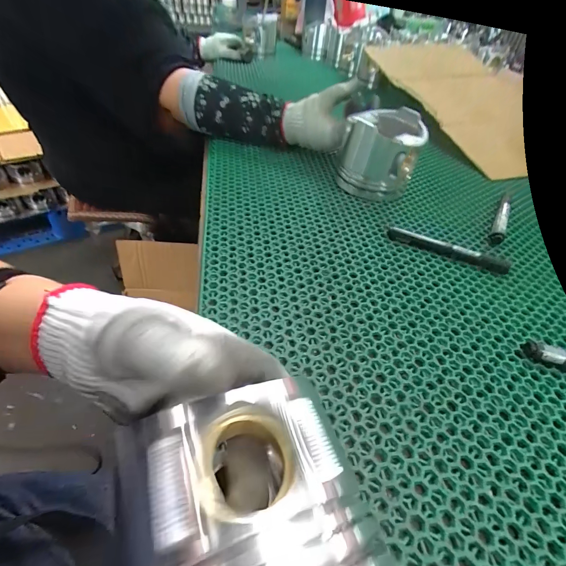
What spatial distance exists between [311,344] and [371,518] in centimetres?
13.2

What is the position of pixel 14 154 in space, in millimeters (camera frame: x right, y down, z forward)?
(-841, -402, 974)

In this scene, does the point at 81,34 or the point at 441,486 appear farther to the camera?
the point at 81,34

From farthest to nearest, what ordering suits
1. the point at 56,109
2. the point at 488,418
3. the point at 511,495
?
the point at 56,109 > the point at 488,418 > the point at 511,495

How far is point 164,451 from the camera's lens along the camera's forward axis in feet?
0.419

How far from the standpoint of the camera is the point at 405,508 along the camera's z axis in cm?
20.8

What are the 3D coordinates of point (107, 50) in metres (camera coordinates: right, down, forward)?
(-0.245, -0.325, 0.436)

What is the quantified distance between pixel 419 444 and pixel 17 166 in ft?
4.303

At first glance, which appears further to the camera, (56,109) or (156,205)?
(156,205)

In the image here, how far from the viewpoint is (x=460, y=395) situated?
0.263 m

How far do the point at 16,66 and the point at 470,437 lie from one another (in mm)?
937

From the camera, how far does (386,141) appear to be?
40.1cm

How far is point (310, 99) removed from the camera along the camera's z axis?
0.463 m

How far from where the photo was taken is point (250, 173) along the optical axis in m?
0.488

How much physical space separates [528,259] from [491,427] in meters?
0.250

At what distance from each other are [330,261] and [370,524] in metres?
0.243

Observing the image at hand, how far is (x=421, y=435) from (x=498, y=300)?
19.2 centimetres

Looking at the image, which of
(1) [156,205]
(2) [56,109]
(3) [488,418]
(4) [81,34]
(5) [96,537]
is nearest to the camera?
(3) [488,418]

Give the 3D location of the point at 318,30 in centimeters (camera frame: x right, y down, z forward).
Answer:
(11.4, -80.5, 99.3)

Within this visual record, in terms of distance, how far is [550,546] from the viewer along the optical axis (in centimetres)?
19.9

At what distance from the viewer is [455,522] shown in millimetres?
204

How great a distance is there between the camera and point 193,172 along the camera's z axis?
2.332 feet

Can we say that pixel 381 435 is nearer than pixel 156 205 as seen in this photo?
Yes
